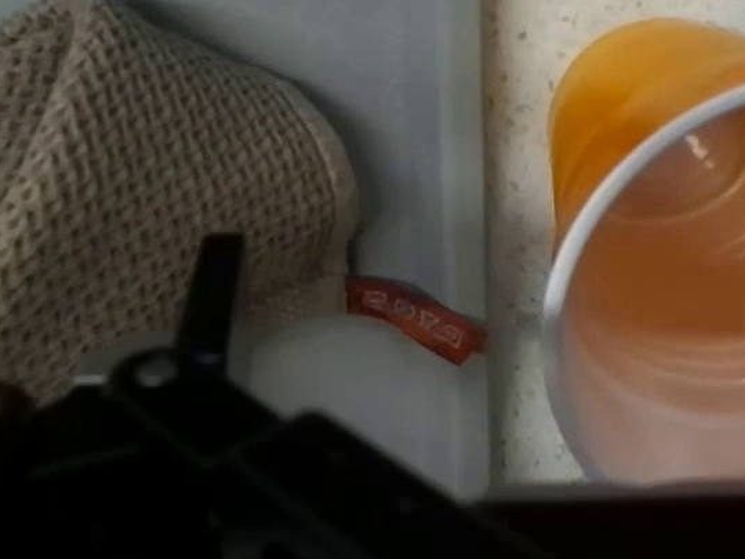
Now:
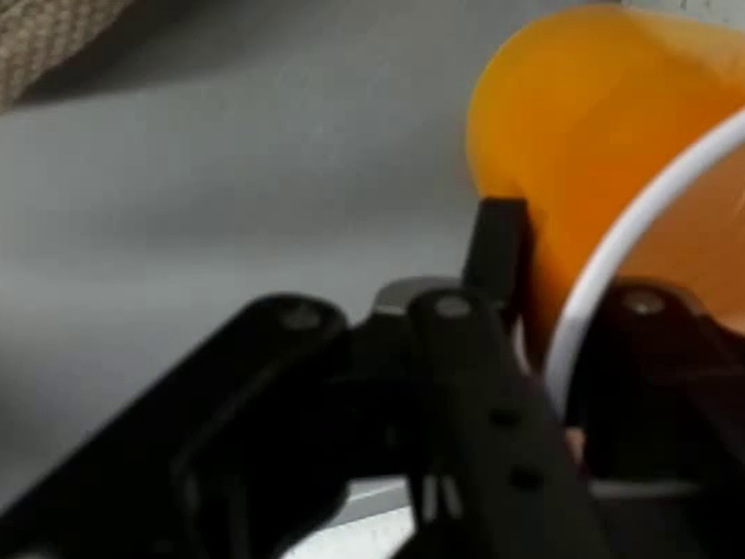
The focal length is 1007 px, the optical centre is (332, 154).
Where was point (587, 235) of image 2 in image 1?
out of view
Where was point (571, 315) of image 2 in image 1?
out of view
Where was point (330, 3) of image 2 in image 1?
hidden
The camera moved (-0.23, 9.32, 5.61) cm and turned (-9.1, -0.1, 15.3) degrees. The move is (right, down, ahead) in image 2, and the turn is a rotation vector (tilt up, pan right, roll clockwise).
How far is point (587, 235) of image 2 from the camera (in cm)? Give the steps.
In image 1: out of view, so can't triangulate
Estimated depth ≈ 13.4 cm
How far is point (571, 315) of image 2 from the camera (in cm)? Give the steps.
In image 1: out of view, so can't triangulate
Estimated depth ≈ 12.8 cm
